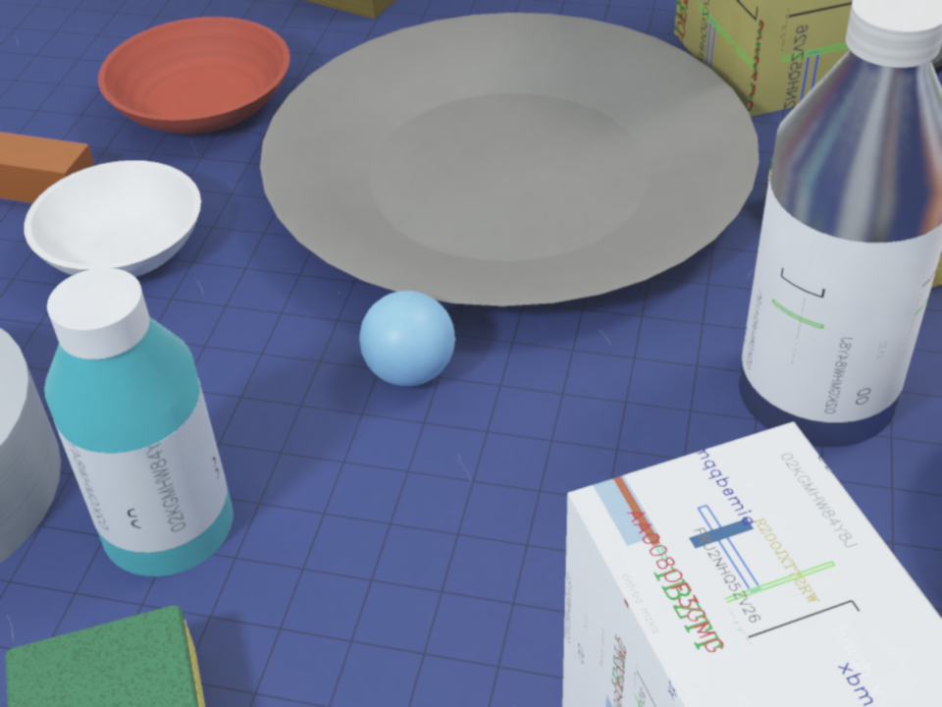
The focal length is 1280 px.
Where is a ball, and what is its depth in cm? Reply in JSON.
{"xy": [407, 338], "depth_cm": 51.9}
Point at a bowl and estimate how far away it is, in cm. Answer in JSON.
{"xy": [114, 218], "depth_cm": 63.0}
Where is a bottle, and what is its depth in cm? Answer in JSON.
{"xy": [850, 233], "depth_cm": 43.9}
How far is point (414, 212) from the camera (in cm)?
62.5
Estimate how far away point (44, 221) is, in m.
0.61
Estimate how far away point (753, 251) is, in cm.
60.1
